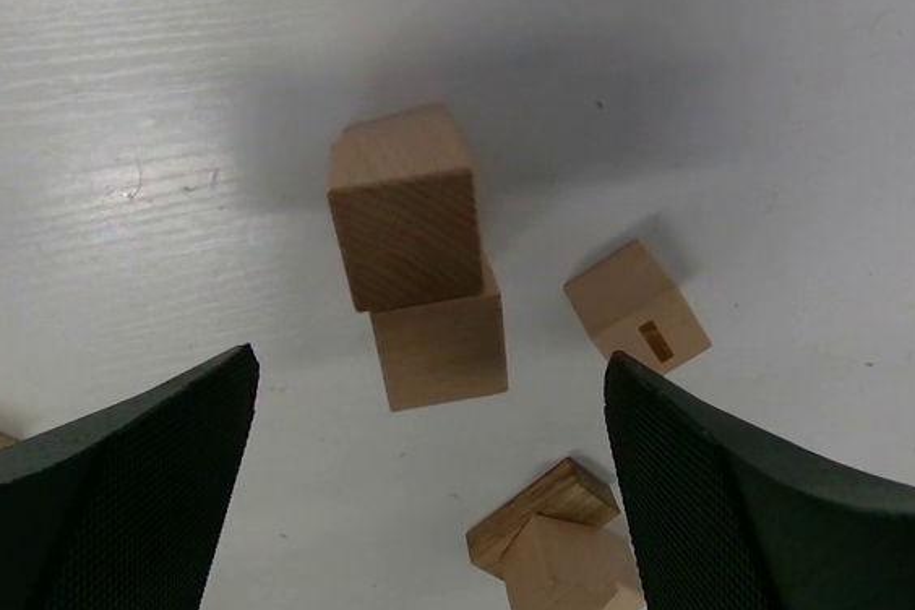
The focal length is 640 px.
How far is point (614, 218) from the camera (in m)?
0.203
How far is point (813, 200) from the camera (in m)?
0.209
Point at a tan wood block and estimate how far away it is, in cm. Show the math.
Position in the image: (568, 494)
Opposite edges: (469, 549), (603, 483)
Size in the image = √((603 - 469)² + (549 - 483)²) = 149 px
Real size ≈ 6.2 cm
Distance from the camera = focal length × real size / size in the image = 640 × 6.2 / 149 = 26.6 cm
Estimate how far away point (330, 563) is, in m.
0.271
